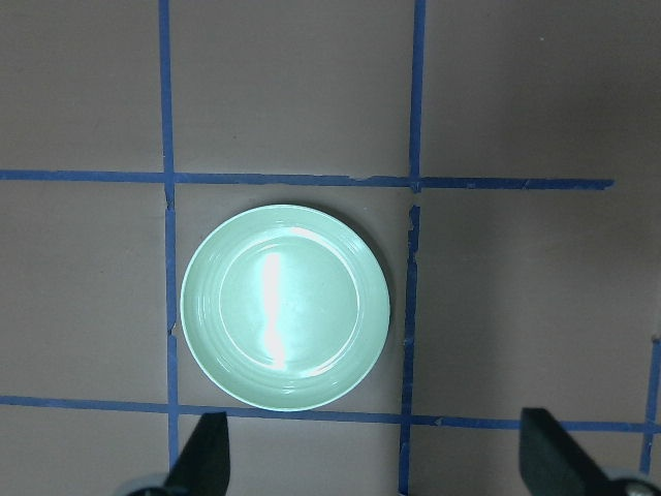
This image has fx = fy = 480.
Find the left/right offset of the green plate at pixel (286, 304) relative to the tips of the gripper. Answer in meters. Left: 0.062 m
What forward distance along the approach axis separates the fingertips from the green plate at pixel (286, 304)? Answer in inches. Roughly 12.5 in
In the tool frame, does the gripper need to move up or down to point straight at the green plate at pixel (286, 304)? Down
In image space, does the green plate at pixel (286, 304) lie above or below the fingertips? Above
